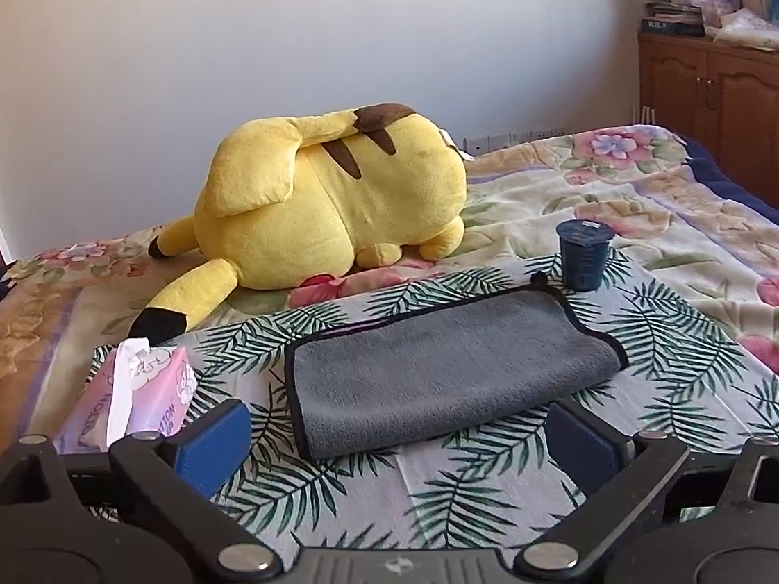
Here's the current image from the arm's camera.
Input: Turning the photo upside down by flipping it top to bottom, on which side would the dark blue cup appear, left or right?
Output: right
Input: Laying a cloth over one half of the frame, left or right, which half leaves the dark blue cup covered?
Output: right
